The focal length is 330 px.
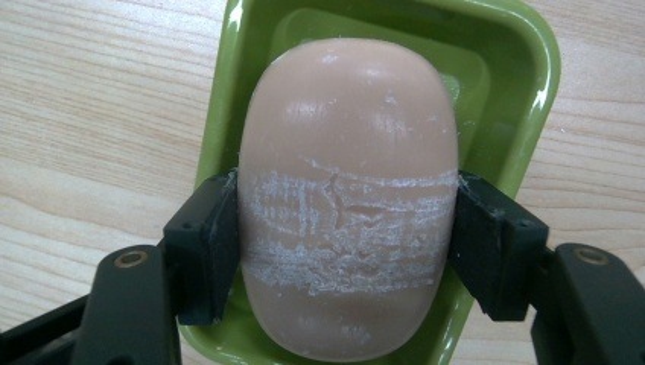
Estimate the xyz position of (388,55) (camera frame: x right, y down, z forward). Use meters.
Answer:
(0.015, -0.028, 0.073)

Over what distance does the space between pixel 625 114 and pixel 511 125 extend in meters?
0.066

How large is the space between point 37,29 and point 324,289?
0.475ft

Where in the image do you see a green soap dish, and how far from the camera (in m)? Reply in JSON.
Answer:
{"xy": [519, 92], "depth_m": 0.092}

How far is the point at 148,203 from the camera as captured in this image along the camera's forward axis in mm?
134

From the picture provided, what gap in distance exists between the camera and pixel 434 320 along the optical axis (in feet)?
0.360

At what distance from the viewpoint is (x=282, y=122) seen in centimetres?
7.2

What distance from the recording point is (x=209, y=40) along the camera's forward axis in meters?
0.120

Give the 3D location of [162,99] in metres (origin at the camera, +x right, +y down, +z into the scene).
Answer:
(-0.061, -0.032, 0.126)

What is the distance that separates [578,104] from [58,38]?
0.647 ft

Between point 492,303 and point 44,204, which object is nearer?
point 492,303

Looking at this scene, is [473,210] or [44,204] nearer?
[473,210]

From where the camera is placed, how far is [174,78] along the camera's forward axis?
0.124 metres

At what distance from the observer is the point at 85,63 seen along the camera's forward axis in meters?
0.126

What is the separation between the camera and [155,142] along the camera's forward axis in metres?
0.129

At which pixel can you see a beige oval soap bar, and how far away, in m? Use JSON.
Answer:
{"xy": [346, 189], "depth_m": 0.073}

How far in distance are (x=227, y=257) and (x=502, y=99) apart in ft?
0.294

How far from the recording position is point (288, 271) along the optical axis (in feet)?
0.261

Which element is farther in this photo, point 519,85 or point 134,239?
point 134,239
